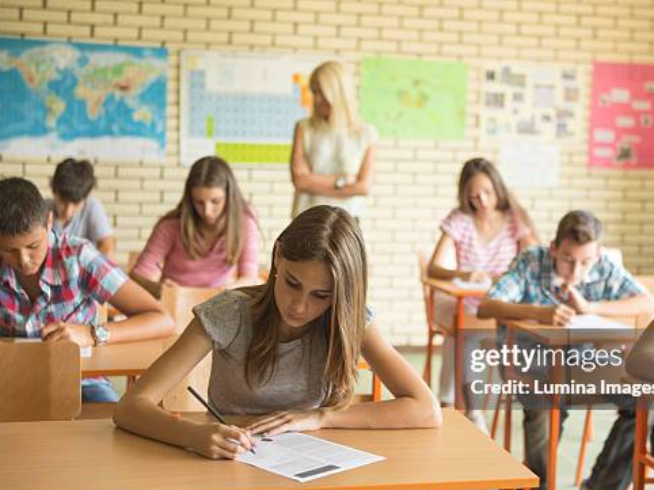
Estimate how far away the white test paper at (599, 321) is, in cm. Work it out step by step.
Endpoints: (565, 325), (632, 326)
True size ≈ 26.7 cm
Apparent size = √((632 - 565)² + (326 - 325)²) = 67 px
Focal length ≈ 1060 px
Depth = focal length × true size / apparent size = 1060 × 26.7 / 67 = 422.4 cm
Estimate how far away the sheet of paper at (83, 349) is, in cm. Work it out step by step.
Endpoints: (13, 341), (92, 352)
True size ≈ 25.8 cm
Apparent size = √((92 - 13)² + (352 - 341)²) = 80 px
Depth = focal length × true size / apparent size = 1060 × 25.8 / 80 = 341.9 cm
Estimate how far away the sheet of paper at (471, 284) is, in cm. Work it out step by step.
Endpoints: (451, 282), (491, 284)
True size ≈ 20.2 cm
Apparent size = √((491 - 451)² + (284 - 282)²) = 40 px
Depth = focal length × true size / apparent size = 1060 × 20.2 / 40 = 535.3 cm
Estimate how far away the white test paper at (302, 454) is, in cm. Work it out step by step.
Endpoints: (238, 460), (384, 457)
True size ≈ 31.2 cm
Apparent size = √((384 - 238)² + (460 - 457)²) = 146 px
Depth = focal length × true size / apparent size = 1060 × 31.2 / 146 = 226.5 cm
